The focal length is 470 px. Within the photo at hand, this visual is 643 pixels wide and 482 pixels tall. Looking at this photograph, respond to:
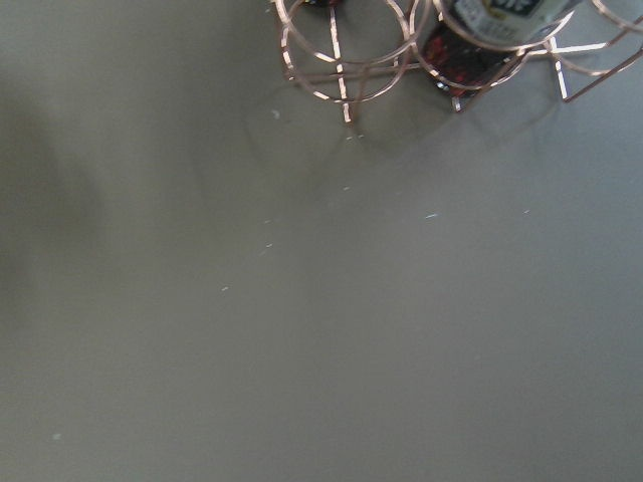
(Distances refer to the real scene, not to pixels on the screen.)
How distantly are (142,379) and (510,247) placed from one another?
0.307m

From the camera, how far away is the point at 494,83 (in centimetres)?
35.7

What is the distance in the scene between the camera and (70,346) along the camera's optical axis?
1.186 feet

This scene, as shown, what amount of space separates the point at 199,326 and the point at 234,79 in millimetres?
198

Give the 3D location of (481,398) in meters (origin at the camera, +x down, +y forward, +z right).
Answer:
(0.121, 0.366, 0.125)

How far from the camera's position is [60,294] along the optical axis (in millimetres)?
363

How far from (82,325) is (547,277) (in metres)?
0.367

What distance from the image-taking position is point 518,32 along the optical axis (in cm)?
27.2

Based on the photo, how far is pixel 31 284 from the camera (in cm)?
36.3

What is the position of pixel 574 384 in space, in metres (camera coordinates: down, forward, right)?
(0.111, 0.368, 0.199)

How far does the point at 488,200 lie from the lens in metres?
0.374

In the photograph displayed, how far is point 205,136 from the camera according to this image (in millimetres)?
372

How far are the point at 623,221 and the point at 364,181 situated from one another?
0.213 m

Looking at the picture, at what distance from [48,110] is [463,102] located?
1.087 feet

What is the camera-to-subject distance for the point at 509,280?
0.372 metres

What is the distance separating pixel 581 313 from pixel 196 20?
0.388 m

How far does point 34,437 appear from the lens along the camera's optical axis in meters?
0.358

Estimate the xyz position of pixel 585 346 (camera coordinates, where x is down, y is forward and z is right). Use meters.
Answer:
(0.082, 0.370, 0.209)
